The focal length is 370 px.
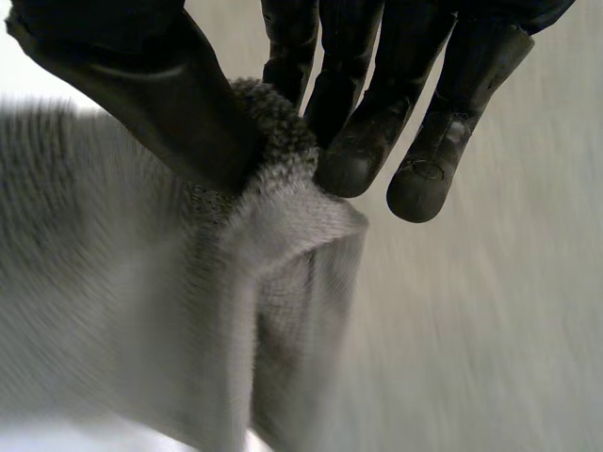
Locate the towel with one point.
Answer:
[141,312]

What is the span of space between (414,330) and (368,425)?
20.4cm

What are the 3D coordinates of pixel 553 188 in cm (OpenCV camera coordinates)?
(35.4, -4.7, 51.0)

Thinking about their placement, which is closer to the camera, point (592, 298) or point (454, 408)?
point (592, 298)

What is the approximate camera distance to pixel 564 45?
18.70 inches

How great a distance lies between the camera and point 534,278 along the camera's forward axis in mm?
537

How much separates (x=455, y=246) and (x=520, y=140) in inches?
6.78

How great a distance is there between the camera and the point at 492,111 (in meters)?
0.512

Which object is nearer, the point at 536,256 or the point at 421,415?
the point at 536,256

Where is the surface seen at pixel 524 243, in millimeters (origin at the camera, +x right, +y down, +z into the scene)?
(327, 30, 533)

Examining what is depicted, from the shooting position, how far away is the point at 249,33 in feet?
1.907

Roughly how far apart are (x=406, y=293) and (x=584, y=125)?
335 millimetres

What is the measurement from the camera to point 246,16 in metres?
0.577

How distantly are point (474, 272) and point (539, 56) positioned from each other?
1.012 ft

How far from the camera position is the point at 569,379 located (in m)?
0.549

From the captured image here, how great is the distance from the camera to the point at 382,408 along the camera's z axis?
643mm

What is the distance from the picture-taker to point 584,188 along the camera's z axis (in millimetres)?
499
